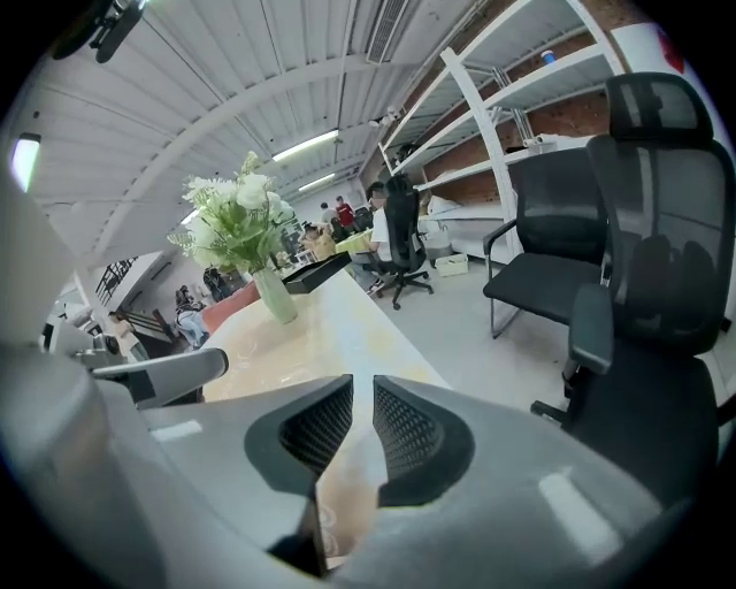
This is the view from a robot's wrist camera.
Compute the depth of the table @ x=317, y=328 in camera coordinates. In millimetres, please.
about 285mm
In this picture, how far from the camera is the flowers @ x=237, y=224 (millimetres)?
about 223mm
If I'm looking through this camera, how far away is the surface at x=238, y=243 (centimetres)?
about 22.9cm
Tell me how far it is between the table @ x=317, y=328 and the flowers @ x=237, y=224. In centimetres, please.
about 21.2cm
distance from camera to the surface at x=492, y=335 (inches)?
about 35.7in
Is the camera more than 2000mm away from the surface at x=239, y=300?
no
